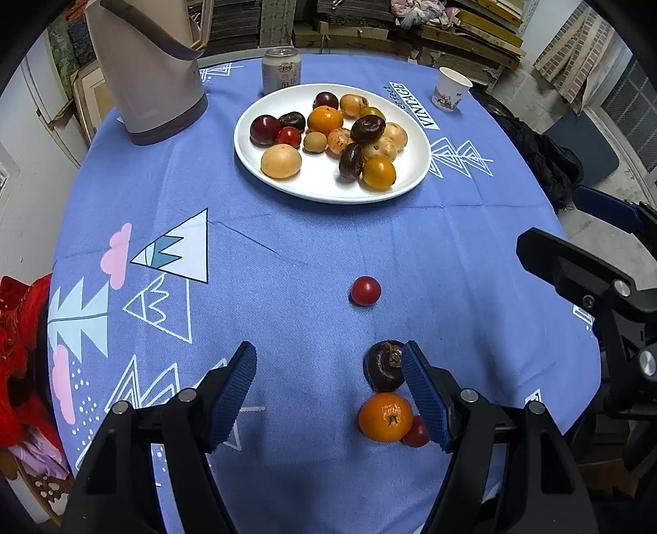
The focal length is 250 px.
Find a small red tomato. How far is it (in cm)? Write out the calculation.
Location: (366, 290)
Edge pixels: (360, 305), (371, 277)
Size in pixels = sqrt((371 - 360)**2 + (305 - 277)**2) = 30 px
Real size ~ 2.7 cm
Distance from the camera = focal length * real size / size in pixels = 250 * 2.7 / 30 = 22.5 cm
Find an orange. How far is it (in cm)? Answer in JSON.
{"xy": [386, 414], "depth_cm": 17.7}
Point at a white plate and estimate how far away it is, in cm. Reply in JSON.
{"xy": [318, 182], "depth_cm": 27.6}
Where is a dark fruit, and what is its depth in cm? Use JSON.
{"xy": [265, 127], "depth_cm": 26.0}
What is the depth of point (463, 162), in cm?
33.9
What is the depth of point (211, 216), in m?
0.256
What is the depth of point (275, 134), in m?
0.271
